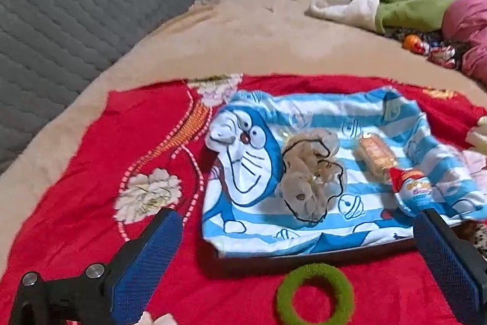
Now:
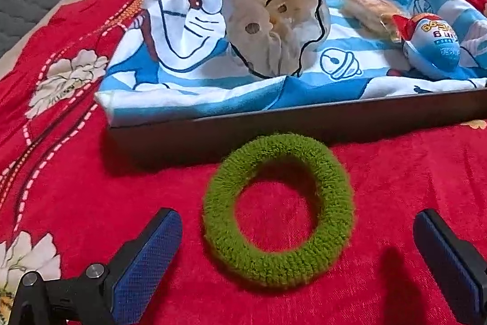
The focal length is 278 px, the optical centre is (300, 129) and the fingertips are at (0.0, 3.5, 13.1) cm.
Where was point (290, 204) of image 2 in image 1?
[320, 300]
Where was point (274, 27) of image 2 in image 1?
[312, 190]
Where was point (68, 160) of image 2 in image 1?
[179, 268]
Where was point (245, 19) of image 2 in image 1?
[297, 191]
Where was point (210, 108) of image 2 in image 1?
[281, 252]
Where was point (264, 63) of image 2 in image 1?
[304, 211]
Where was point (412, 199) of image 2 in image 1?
[387, 299]
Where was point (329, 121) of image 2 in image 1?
[343, 257]
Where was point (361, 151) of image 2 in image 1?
[359, 271]
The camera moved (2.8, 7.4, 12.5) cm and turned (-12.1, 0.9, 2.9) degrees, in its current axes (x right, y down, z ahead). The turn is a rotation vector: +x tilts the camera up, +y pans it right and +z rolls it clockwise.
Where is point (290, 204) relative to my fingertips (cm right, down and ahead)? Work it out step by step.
Same point in image 1: (320, 300)
Lens distortion: too large to triangulate
Estimated depth ≈ 13.8 cm
Right of the camera = (x − centre x) × depth / focal length = (290 − 300) × 13.8 / 278 = -0.5 cm
Down from the camera = (y − centre y) × depth / focal length = (204 − 129) × 13.8 / 278 = 3.7 cm
Offset = (right, down, depth) − fingertips = (-0.5, 3.7, 13.8) − (0.0, 3.5, 13.1) = (-0.5, 0.2, 0.7) cm
If I closed now, would that point be between the fingertips? maybe
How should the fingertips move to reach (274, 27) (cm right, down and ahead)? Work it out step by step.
Same point in image 1: (312, 190)
Lens distortion: small
Corrected for the turn = (312, 190) rotated by (12.1, -0.9, -2.9) degrees = (309, 130)
Disparity in y = 130 − 27 = 103 px
Pixels from centre = 130 − 129 = 1 px
Depth = (focal length × move down − pixels from centre × move ahead) / disparity = (278 × 7.4 − 1 × 12.5) / 103 = (2057.2 − 12.5) / 103 = 2044.7 / 103 = 19.9 cm
Right of the camera ≈ -2.0 cm
Down from the camera ≈ -7.7 cm
Offset = (right, down, depth) − fingertips = (-2.0, -7.7, 19.9) − (0.0, 3.5, 13.1) = (-2.0, -11.2, 6.8) cm
If I closed now, would that point be between the fingertips? no
